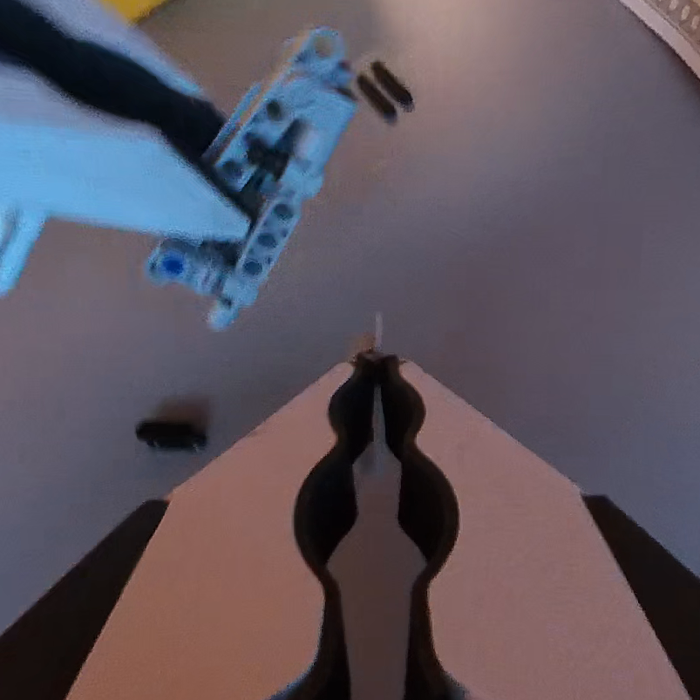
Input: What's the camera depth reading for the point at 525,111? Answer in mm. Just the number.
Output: 258
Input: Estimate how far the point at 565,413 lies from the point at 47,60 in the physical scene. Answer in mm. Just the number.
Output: 150
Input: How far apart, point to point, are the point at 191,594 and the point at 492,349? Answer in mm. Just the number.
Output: 144
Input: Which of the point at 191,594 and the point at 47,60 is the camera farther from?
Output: point at 47,60
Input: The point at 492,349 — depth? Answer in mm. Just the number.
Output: 207
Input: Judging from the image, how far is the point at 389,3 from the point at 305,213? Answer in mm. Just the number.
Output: 121
